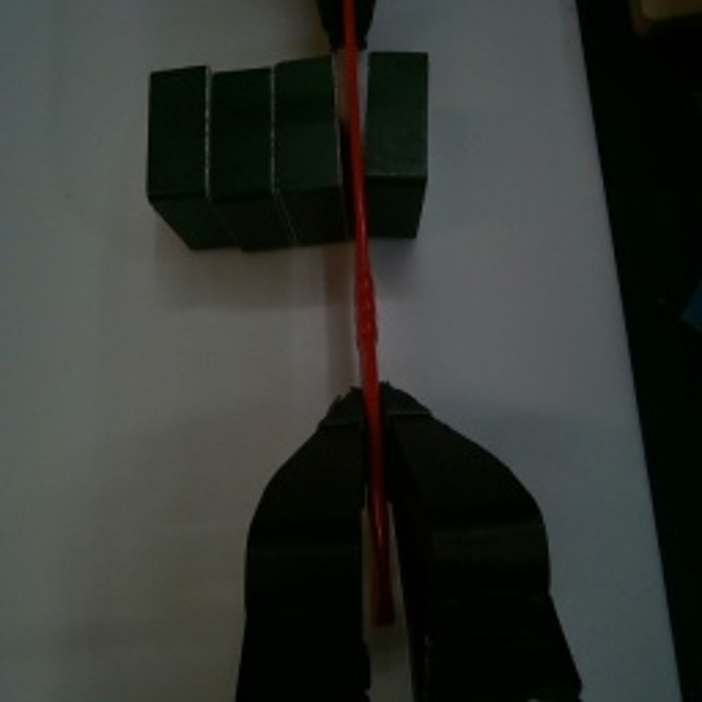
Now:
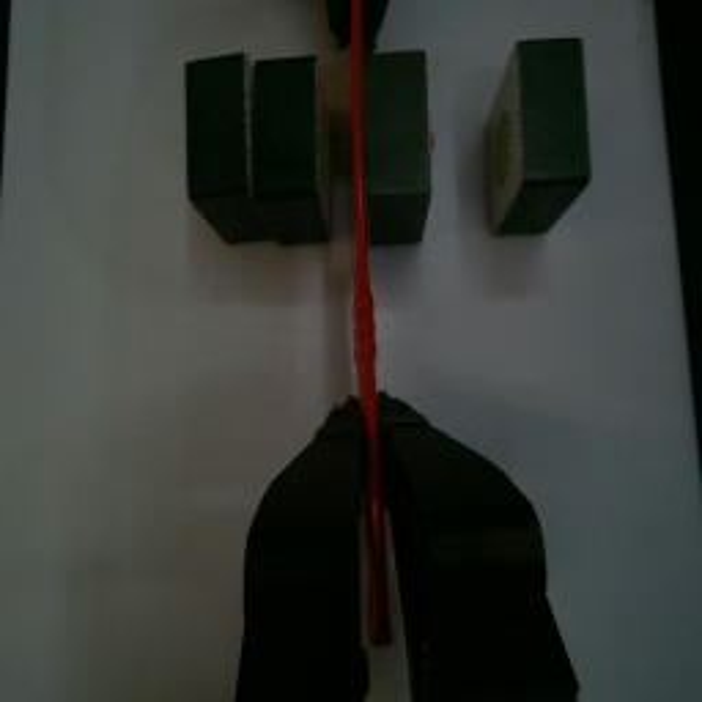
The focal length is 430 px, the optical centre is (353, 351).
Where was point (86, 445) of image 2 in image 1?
[36, 450]
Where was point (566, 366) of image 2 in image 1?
[517, 343]
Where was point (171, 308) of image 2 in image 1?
[124, 307]
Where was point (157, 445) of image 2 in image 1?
[110, 445]
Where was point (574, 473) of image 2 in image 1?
[529, 448]
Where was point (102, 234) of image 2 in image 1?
[55, 238]
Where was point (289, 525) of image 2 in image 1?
on the gripper
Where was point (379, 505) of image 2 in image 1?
on the gripper
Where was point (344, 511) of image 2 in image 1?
on the gripper
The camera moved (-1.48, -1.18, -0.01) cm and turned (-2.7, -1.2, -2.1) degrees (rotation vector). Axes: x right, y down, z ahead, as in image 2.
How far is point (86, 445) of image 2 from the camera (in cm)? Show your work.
Match in image 1: (36, 450)
Lens distortion: small, but non-square pixels can throw off triangulation
Depth by eye ≈ 17.1 cm
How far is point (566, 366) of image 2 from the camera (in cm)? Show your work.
Match in image 1: (517, 343)
Lens distortion: small
Without the rotation = (517, 343) rotated by (2.7, 1.2, 2.1) degrees = (528, 329)
Disparity in x = 528 − 566 = -38 px
Pixels from centre = 528 − 353 = 175 px
Depth = (focal length × move right − pixels from centre × move ahead) ÷ disparity = (430 × (-1.48) − 175 × (-0.01)) ÷ (-38) = (-636.4 − (-1.75)) ÷ (-38) = -634.65 ÷ (-38) = 16.7 cm
